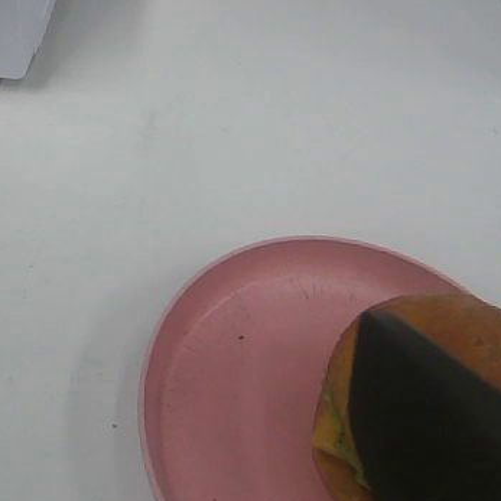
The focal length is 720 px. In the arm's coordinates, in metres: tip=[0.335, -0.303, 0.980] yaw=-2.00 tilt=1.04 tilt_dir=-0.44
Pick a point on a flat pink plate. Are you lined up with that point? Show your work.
Flat pink plate: pixel (251, 370)
Where the gripper would land if it went straight down: below the image
Gap right in the image: about 0.069 m
Gap up in the image: about 0.105 m
Image right, in the arm's axes = (cos(yaw), sin(yaw)) = (cos(-2.00), sin(-2.00)) = (-0.416, -0.909)
Image up, in the arm's axes = (-sin(yaw), cos(yaw)) = (0.909, -0.416)
Move = gap right * image right + gap up * image up = 0.069 * (-0.416, -0.909) + 0.105 * (0.909, -0.416) = (0.067, -0.106) m
Goal = tip + move = (0.335, -0.303) + (0.067, -0.106) = (0.402, -0.409) m
Length of the move = sqrt(0.067^2 + (-0.106)^2) = 0.125 m
Lined up (within 0.02 m)? 0.125 >= 0.02, so no
